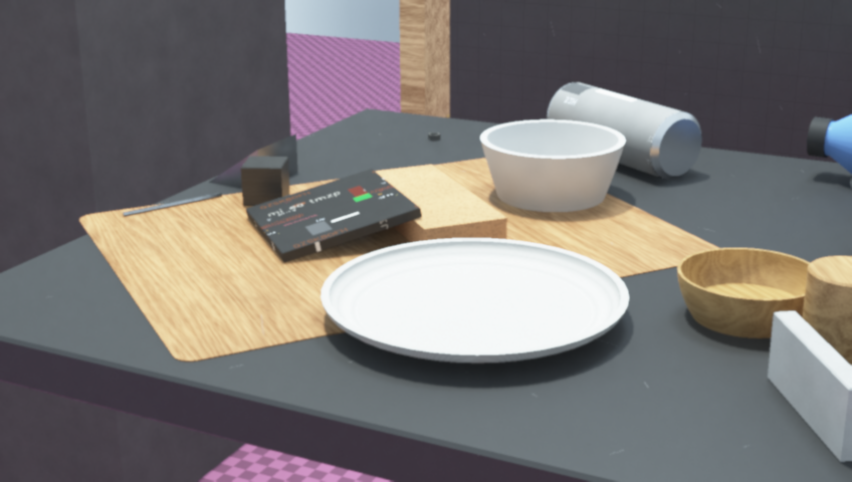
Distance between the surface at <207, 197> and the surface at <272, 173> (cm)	5.9 cm
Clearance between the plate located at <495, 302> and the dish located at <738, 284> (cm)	3.0 cm
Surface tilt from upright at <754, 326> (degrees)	25 deg
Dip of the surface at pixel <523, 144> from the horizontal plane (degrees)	73 deg
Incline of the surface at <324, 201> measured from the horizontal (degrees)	11 deg
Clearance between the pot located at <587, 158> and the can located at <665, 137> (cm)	3.0 cm
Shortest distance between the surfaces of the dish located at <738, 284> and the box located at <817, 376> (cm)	3.9 cm
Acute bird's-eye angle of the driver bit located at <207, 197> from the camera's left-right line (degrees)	36 deg
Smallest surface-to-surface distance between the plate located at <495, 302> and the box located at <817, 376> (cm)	8.2 cm
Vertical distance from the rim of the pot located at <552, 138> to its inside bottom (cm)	4.0 cm
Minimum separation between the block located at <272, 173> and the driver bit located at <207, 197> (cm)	2.0 cm
